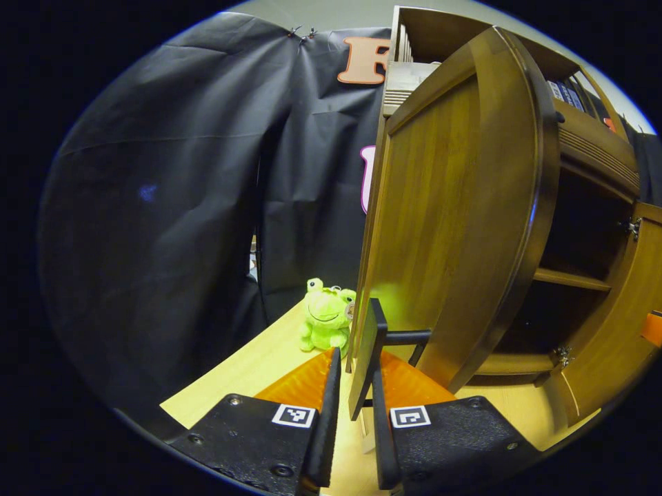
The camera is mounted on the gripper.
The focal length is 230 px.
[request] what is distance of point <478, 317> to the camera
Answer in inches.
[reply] roughly 2.7 in
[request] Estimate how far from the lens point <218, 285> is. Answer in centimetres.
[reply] roughly 62.6 cm
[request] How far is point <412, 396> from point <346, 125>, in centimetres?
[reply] roughly 81.9 cm
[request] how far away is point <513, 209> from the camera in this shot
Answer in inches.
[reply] roughly 2.1 in
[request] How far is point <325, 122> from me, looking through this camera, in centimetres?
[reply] roughly 65.6 cm
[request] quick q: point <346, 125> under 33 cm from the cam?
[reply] no
